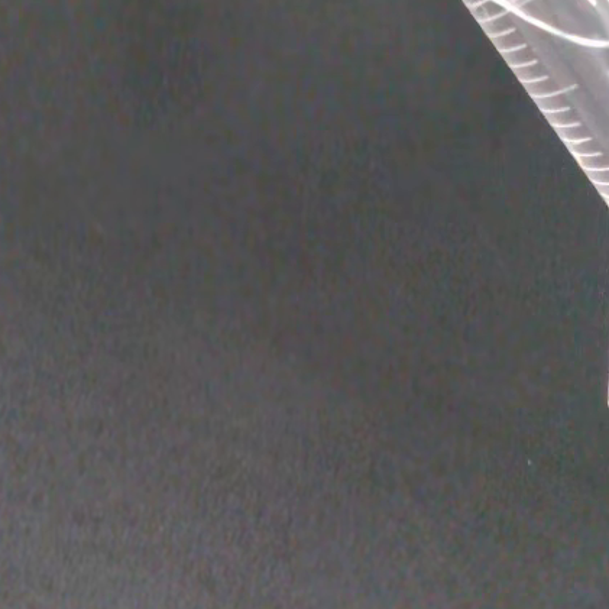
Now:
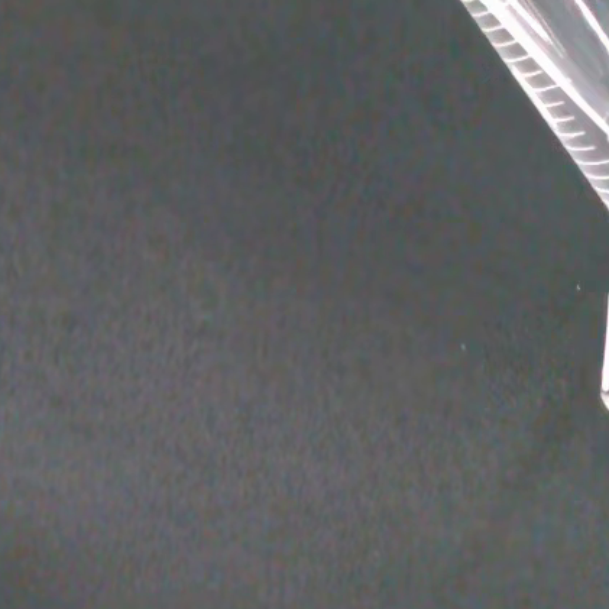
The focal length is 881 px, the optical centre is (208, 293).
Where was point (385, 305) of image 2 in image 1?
[434, 413]
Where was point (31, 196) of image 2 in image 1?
[64, 293]
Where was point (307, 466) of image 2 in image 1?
[353, 602]
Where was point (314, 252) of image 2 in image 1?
[354, 353]
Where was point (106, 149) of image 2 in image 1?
[140, 247]
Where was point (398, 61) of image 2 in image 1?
[435, 157]
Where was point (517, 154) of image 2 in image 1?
[569, 249]
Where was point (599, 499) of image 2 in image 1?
out of view
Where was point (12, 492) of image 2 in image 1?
out of view
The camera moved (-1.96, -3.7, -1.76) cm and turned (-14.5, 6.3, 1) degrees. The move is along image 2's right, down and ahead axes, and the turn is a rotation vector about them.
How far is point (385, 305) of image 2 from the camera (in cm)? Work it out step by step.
In image 1: (434, 413)
Lens distortion: small
Without the rotation = (434, 413) rotated by (14.5, -6.3, -1) degrees = (333, 185)
Parallax in y = 185 - 305 = -120 px
Pixels from centre = 185 - 293 = -108 px
Depth = (focal length * move down - pixels from centre * move ahead) / parallax = (881 * (-3.7) - (-108) * (-1.76)) / (-120) = (-3259.7 - 190.08) / (-120) = -3449.78 / (-120) = 28.7 cm
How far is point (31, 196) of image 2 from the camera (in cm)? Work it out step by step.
In image 1: (64, 293)
Lens distortion: small
Without the rotation = (64, 293) rotated by (14.5, -6.3, -1) degrees = (-47, 66)
Parallax in y = 66 - 196 = -130 px
Pixels from centre = 66 - 293 = -227 px
Depth = (focal length * move down - pixels from centre * move ahead) / parallax = (881 * (-3.7) - (-227) * (-1.76)) / (-130) = (-3259.7 - 399.52) / (-130) = -3659.22 / (-130) = 28.1 cm
